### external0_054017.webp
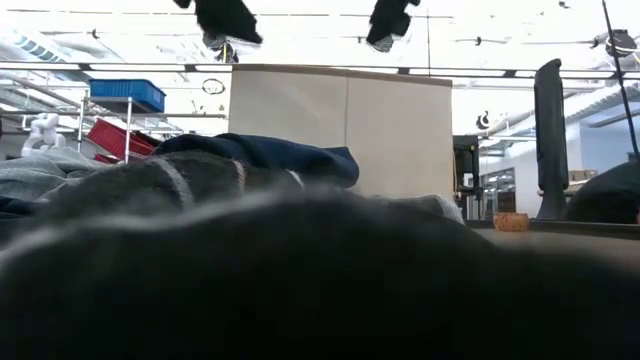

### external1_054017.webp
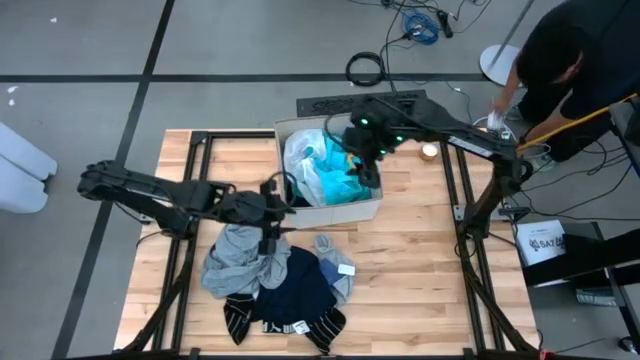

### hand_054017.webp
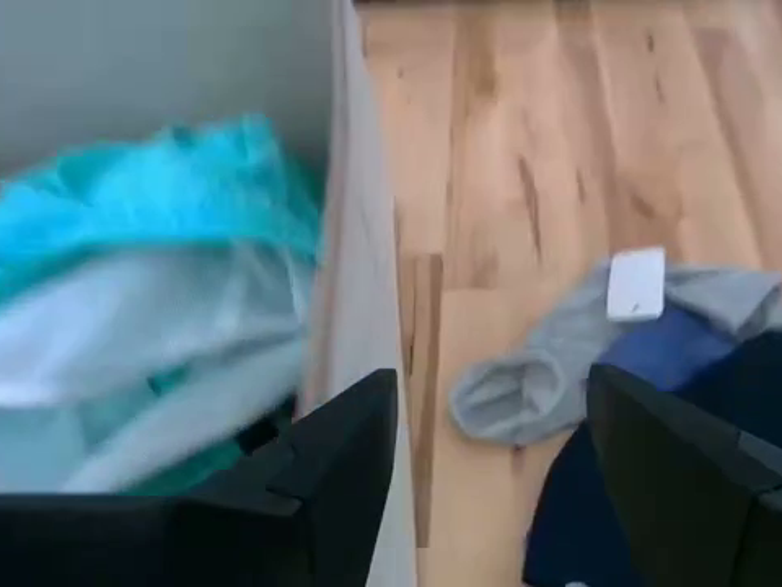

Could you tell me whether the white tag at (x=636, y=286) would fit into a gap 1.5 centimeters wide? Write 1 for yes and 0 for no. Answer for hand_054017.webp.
0
